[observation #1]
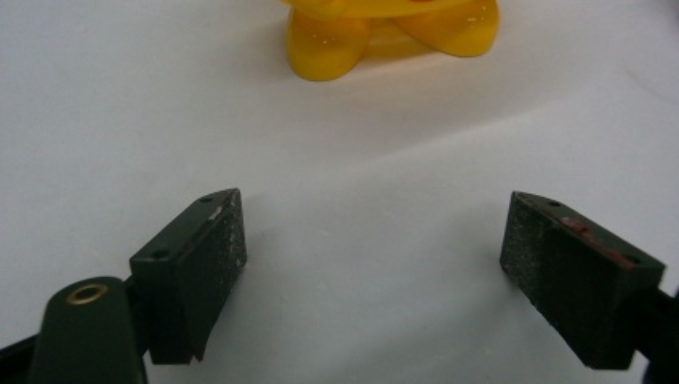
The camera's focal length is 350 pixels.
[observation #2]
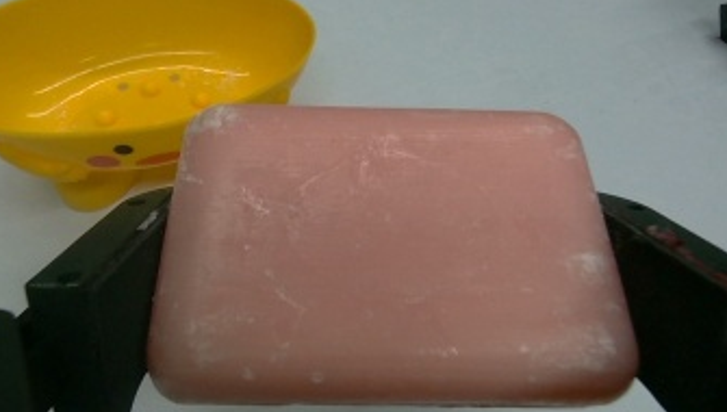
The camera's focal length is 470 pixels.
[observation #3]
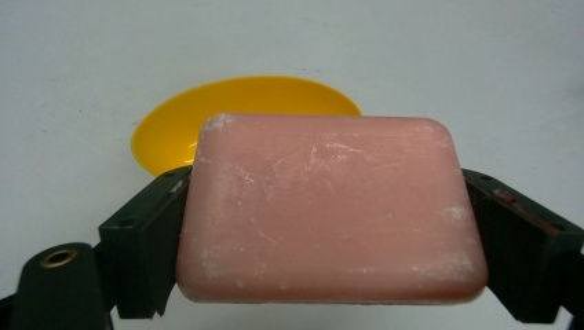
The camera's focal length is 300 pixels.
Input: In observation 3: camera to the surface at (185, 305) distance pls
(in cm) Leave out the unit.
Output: 16.8
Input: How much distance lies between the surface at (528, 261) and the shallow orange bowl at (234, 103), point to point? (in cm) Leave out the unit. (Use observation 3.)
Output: 16.4
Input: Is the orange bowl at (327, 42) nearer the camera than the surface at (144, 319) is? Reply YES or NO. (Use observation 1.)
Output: NO
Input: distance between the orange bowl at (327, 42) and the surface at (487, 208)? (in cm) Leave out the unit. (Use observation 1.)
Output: 8.3
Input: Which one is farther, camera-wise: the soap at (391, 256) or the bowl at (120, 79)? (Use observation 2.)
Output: bowl
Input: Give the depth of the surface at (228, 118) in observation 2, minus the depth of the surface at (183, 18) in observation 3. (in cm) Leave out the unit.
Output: -21.2
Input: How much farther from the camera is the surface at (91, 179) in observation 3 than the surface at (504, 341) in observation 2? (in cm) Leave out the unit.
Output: 13.0
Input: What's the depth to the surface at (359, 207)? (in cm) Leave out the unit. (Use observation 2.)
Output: 7.6
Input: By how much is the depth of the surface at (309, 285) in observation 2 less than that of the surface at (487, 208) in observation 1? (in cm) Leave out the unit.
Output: 4.0
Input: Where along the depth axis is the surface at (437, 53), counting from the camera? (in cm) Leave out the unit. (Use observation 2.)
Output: 25.9
